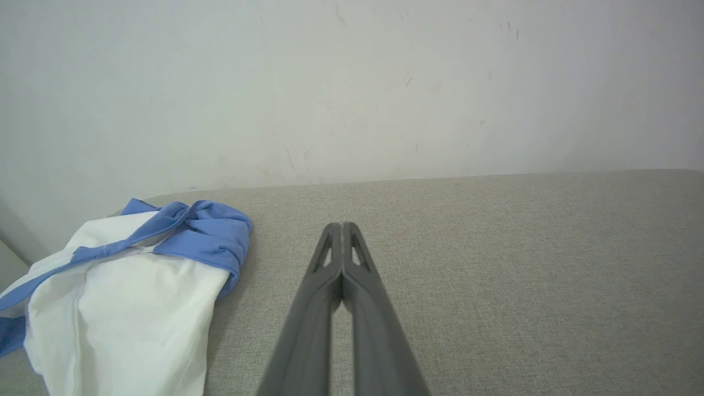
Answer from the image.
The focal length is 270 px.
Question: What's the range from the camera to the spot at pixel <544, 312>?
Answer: Roughly 22.2 cm

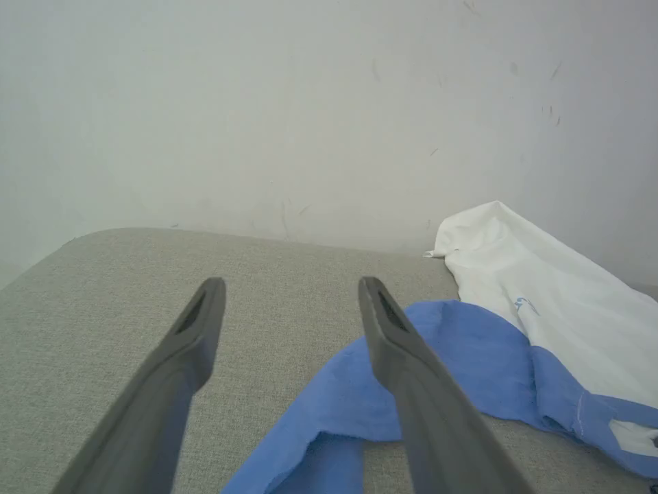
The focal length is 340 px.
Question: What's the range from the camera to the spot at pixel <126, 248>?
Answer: Roughly 41.4 cm

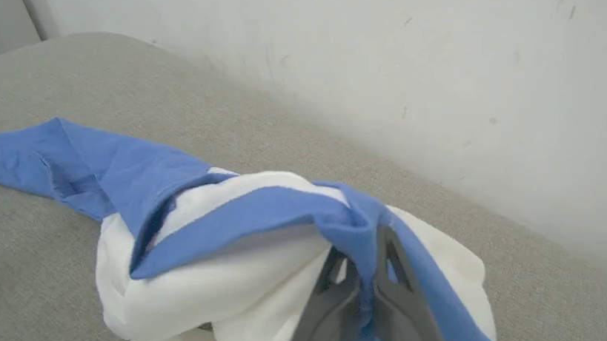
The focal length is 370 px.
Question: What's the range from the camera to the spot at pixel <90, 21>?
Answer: Roughly 96.6 cm

